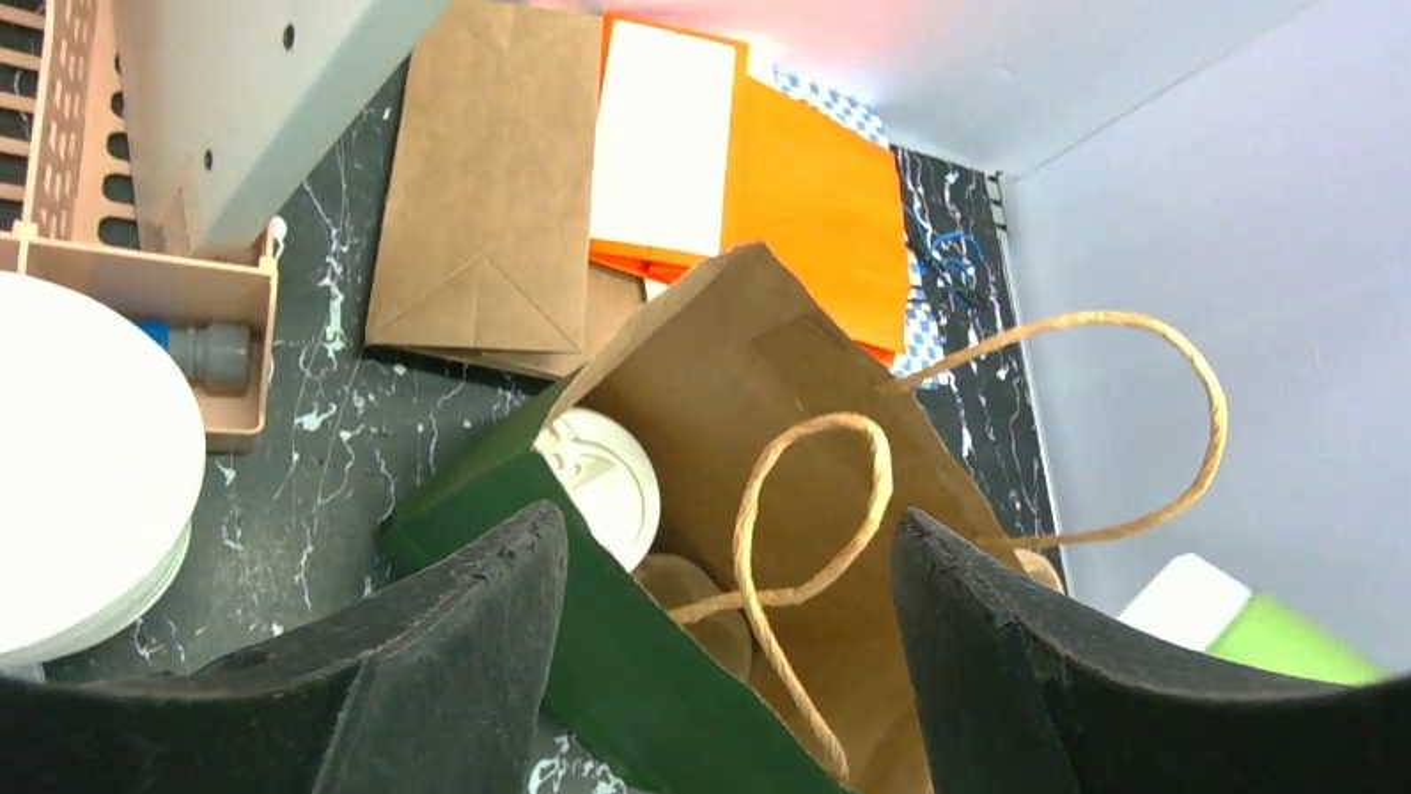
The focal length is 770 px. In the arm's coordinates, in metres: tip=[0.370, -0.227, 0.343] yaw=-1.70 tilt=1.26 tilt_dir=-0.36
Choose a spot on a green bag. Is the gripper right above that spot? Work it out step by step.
Green bag: pixel (732, 362)
Spot straight below the gripper: (385, 619)
Gap right in the picture ≈ 0.085 m
Gap up in the picture ≈ 0.097 m
Picture right, in the arm's axes = (cos(yaw), sin(yaw)) = (cos(-1.70), sin(-1.70)) = (-0.129, -0.992)
Picture up, in the arm's axes = (-sin(yaw), cos(yaw)) = (0.992, -0.129)
Move = gap right · picture right + gap up · picture up = 0.085 · (-0.129, -0.992) + 0.097 · (0.992, -0.129) = (0.085, -0.097) m
New position = tip + move = (0.370, -0.227) + (0.085, -0.097) = (0.455, -0.324) m
Length of the move = √(0.085² + (-0.097)²) = 0.129 m
Lined up (within 0.02 m)? 0.129 ≥ 0.02, so no
